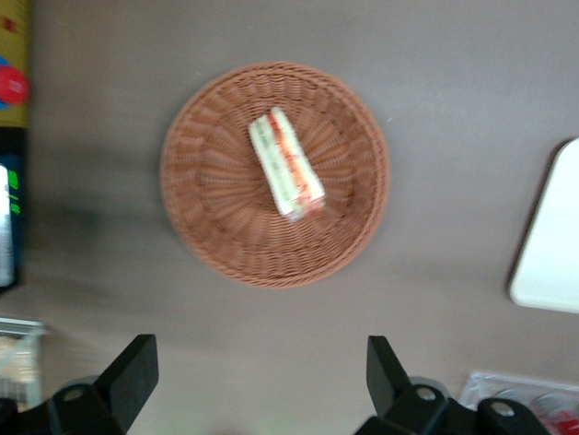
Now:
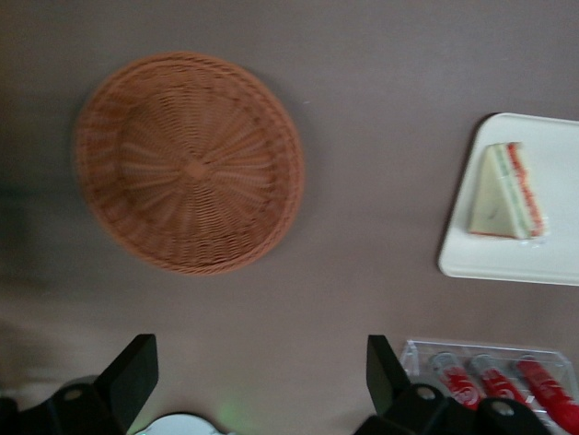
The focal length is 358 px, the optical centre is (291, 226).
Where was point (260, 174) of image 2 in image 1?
[338, 187]
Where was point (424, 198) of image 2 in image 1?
[498, 221]
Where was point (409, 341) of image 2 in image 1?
[472, 374]
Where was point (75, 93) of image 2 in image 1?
[167, 100]
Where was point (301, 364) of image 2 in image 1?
[357, 394]
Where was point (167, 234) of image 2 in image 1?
[239, 244]
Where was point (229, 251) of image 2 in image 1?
[302, 264]
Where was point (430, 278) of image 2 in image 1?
[500, 307]
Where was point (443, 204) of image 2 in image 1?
[517, 228]
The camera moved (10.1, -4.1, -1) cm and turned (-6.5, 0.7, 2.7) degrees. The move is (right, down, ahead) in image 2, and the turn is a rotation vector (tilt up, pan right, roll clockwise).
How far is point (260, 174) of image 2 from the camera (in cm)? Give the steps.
Match in image 1: (338, 187)
Lens distortion: small
With the camera's turn undone = (338, 187) rotated by (6.5, -0.7, -2.7) degrees = (332, 143)
Shift in x = 332 - 260 = 72 px
Pixels from centre = 332 - 291 = 41 px
Depth = (focal length * move right - pixels from centre * move ahead) / shift = (358 * 10.1 - 41 * (-1)) / 72 = (3615.8 - (-41)) / 72 = 3656.8 / 72 = 50.8 cm
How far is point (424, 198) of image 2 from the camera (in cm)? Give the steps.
Match in image 1: (498, 221)
Lens distortion: small
With the camera's turn undone = (498, 221) rotated by (6.5, -0.7, -2.7) degrees = (493, 171)
Shift in x = 493 - 424 = 69 px
Pixels from centre = 493 - 291 = 202 px
Depth = (focal length * move right - pixels from centre * move ahead) / shift = (358 * 10.1 - 202 * (-1)) / 69 = (3615.8 - (-202)) / 69 = 3817.8 / 69 = 55.3 cm
